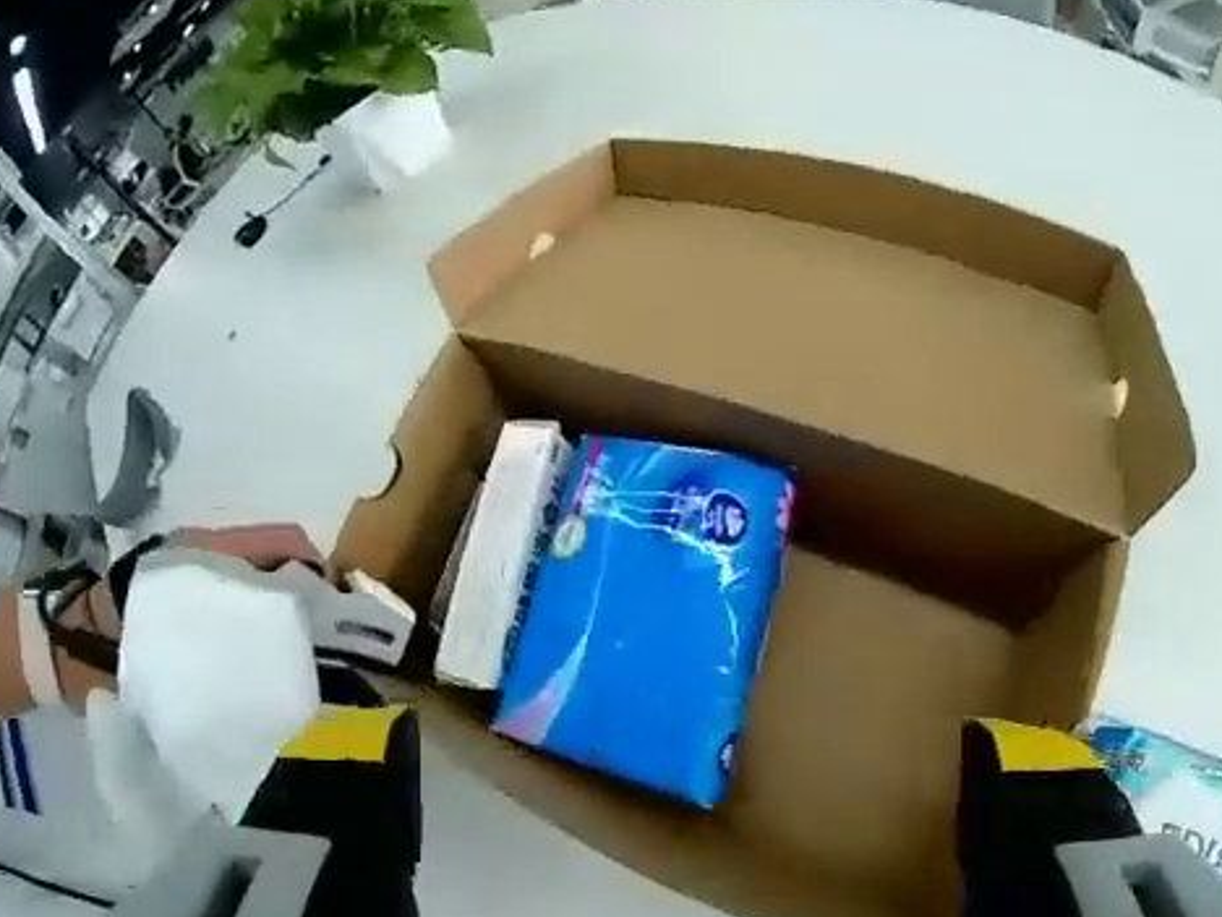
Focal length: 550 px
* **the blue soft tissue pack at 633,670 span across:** 9 cm
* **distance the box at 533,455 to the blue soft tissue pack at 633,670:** 10 cm
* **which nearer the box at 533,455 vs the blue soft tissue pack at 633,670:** The blue soft tissue pack
